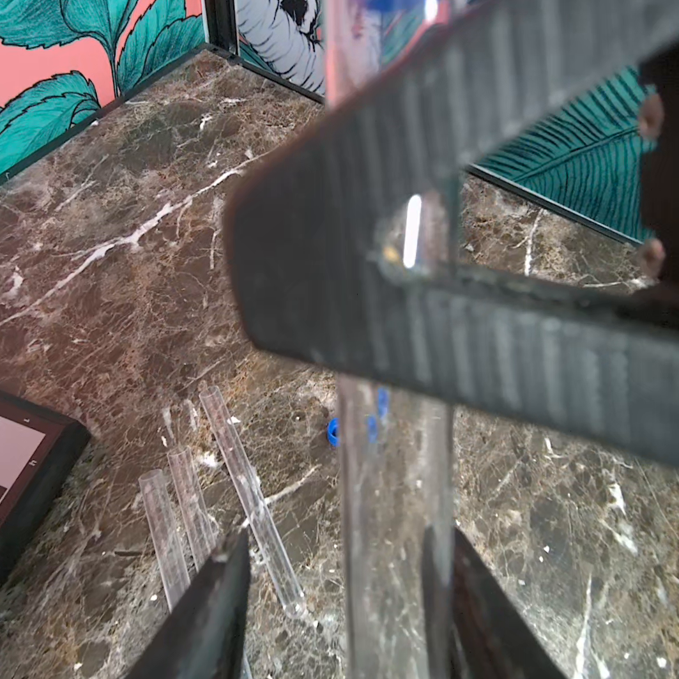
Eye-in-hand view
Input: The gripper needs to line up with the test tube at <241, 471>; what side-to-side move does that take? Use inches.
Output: 2.6 inches to the left
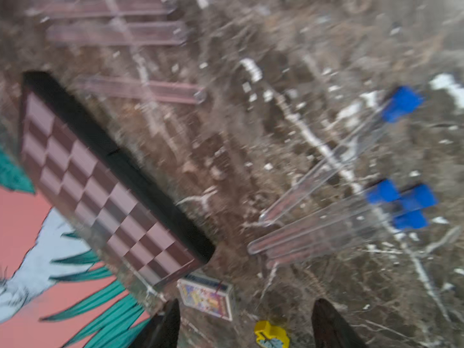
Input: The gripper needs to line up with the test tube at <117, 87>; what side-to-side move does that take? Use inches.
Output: 5.2 inches to the left
